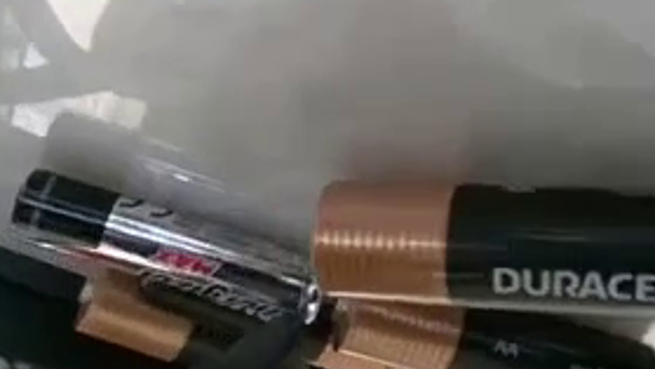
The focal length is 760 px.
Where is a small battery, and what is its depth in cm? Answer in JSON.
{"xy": [458, 245], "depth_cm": 8.7}
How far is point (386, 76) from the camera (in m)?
0.081
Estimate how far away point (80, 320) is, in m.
0.118
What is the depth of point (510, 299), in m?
0.089
